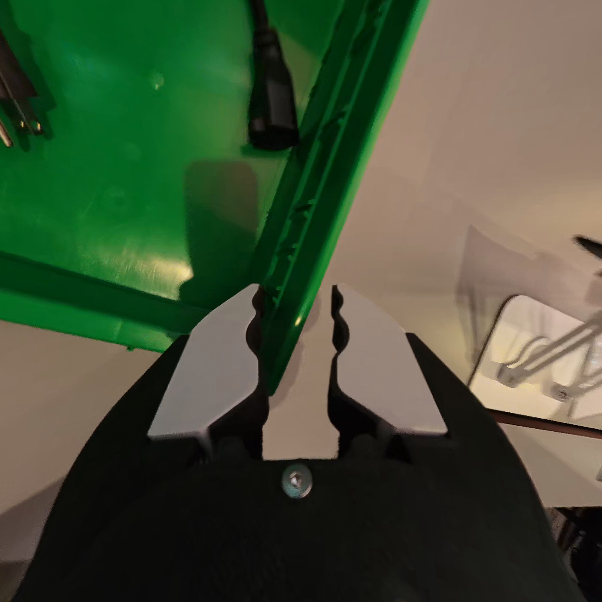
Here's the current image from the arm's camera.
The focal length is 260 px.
**Question:** Where along the depth axis is pixel 123,1, counting from the camera in centimetres? Answer in a sentence.
**Answer:** Pixel 123,1 sits about 14.9 cm away.

**Question:** How far away does the green bin at 329,180 sit from the point where this was shot in centimetres? Tell me briefly.
**Answer:** 12.2 cm.

**Question:** Give me the range from the camera to pixel 176,344. (Unit: centimetres) Tell me briefly.
**Answer:** 8.9 cm, roughly.

**Question:** Estimate the camera's range to pixel 293,400. (Unit: centimetres) Answer in a sentence.
**Answer:** It's roughly 24.5 cm from the lens.

**Question:** Which one is farther, camera-wise: pixel 475,367 or pixel 50,498? Answer in a sentence.
**Answer:** That would be pixel 475,367.

